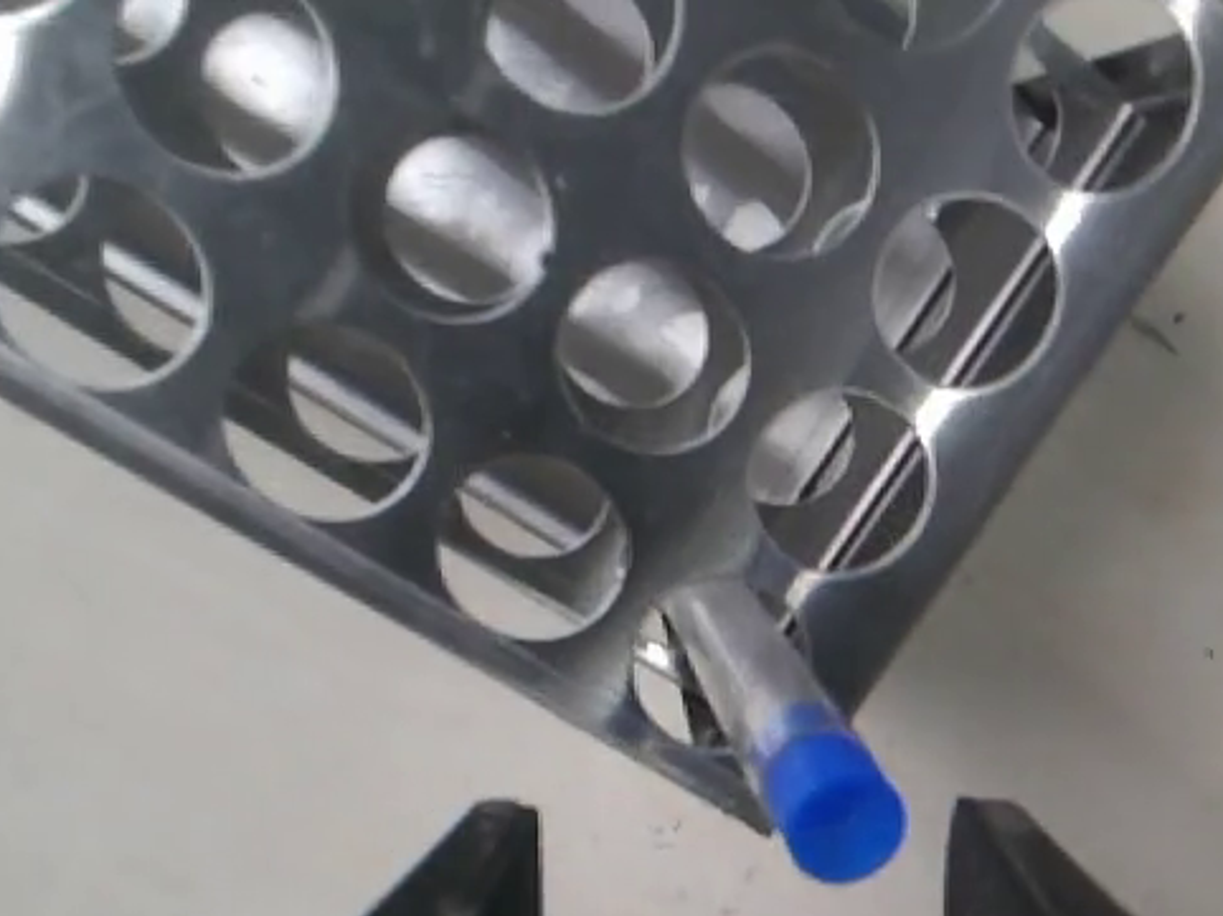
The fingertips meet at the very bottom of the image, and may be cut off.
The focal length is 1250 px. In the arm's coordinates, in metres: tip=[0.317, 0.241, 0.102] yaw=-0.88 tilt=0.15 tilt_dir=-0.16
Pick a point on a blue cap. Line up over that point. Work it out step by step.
Blue cap: pixel (836, 805)
Where the gripper would land: (715, 745)
Offset right in the image ≈ 0.006 m
Offset up in the image ≈ 0.013 m, after correcting for the viewing angle (in raw pixels, the point is below the landing spot)
Image right, in the arm's axes = (cos(yaw), sin(yaw)) = (cos(-0.88), sin(-0.88)) = (0.637, -0.771)
Image up, in the arm's axes = (-sin(yaw), cos(yaw)) = (0.771, 0.637)
Move = offset right × image right + offset up × image up = 0.006 × (0.637, -0.771) + 0.013 × (0.771, 0.637) = (0.014, 0.004) m
Target = tip + move = (0.317, 0.241) + (0.014, 0.004) = (0.331, 0.245) m
Length of the move = √(0.014² + 0.004²) = 0.015 m
Already lined up (within 0.02 m)? 0.015 < 0.02, so yes
